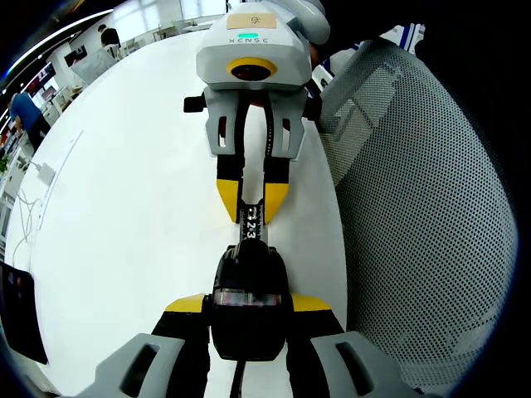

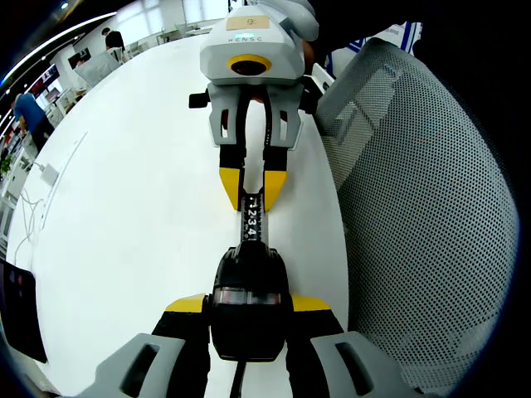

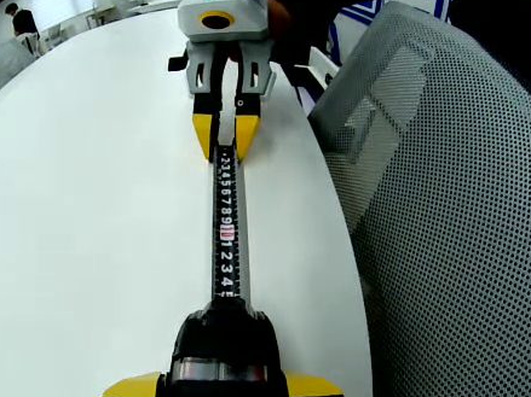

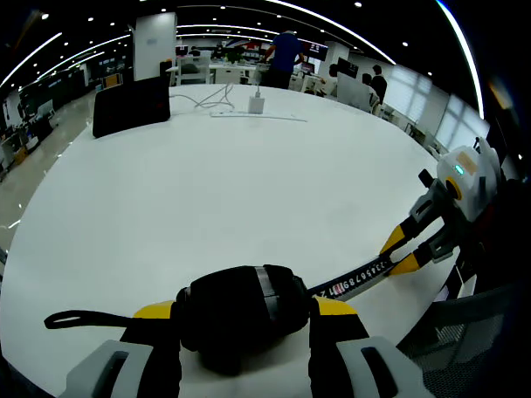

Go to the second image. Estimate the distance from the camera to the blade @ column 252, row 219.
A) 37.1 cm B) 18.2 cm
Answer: B)
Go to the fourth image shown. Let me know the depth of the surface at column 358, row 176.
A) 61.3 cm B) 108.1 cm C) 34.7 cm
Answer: C)
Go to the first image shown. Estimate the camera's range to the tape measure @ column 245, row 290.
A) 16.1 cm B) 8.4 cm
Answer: B)
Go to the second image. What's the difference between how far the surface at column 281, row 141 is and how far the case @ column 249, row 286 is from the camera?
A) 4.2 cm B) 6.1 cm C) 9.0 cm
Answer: B)
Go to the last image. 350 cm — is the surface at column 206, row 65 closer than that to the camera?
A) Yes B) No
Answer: A)
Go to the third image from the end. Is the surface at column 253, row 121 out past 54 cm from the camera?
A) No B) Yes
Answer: A)
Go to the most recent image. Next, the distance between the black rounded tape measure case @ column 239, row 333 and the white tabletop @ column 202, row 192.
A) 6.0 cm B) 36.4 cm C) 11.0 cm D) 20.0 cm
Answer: D)
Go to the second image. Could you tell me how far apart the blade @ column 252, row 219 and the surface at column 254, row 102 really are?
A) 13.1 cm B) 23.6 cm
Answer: B)
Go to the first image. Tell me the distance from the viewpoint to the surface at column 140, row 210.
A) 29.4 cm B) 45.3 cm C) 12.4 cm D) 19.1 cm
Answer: D)
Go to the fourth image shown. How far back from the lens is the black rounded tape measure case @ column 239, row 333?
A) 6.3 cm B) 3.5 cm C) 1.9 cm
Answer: A)
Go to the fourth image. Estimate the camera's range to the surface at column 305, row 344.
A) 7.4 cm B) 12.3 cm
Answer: B)
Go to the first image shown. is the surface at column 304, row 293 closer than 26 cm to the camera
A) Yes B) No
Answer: A)
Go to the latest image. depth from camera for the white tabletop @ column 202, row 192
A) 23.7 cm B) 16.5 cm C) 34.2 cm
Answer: A)
